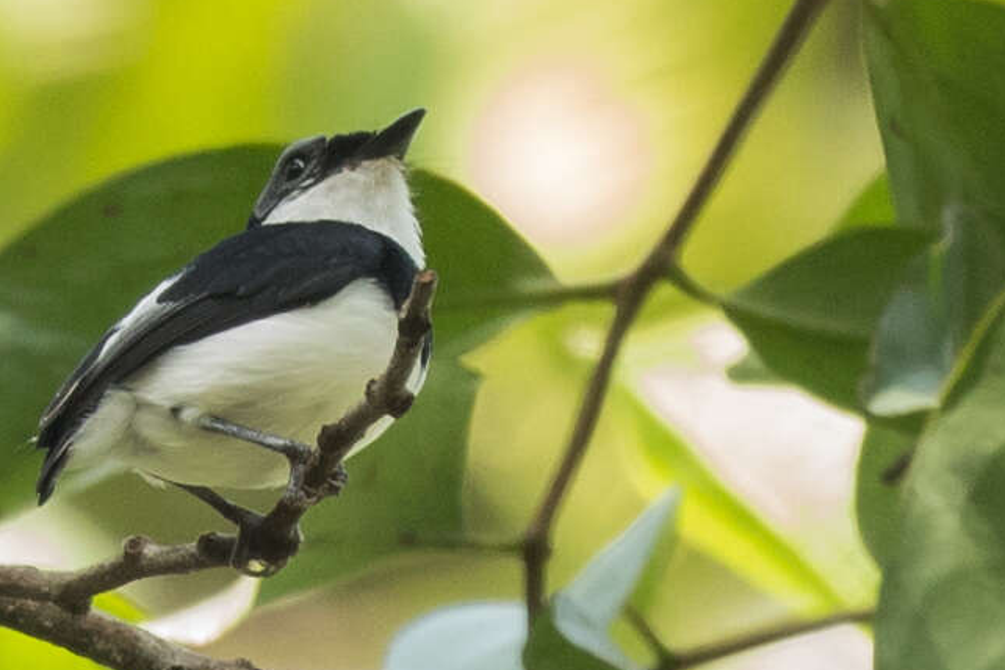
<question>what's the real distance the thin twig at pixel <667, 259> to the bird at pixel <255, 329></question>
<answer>The straight-line distance between the thin twig at pixel <667, 259> and the bird at pixel <255, 329> is 0.164 m.</answer>
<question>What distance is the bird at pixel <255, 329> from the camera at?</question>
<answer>The range from the camera to the bird at pixel <255, 329> is 0.459 m.</answer>
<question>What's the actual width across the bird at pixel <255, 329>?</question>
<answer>The true width of the bird at pixel <255, 329> is 0.038 m.</answer>
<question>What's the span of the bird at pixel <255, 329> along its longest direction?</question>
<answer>The overall length of the bird at pixel <255, 329> works out to 0.081 m.</answer>
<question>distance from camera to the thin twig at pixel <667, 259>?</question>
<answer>Looking through the camera, the thin twig at pixel <667, 259> is about 0.606 m away.</answer>
